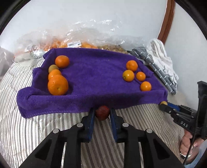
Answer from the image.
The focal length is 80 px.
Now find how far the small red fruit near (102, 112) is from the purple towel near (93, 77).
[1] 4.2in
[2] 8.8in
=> 1
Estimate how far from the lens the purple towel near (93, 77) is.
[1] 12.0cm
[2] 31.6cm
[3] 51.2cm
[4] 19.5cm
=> 4
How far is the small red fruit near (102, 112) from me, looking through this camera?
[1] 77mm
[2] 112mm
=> 2
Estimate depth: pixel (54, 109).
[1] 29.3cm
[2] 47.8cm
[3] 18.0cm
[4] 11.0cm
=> 4
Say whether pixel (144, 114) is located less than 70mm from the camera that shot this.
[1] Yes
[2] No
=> 2
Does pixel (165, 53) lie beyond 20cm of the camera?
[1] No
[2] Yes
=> 2
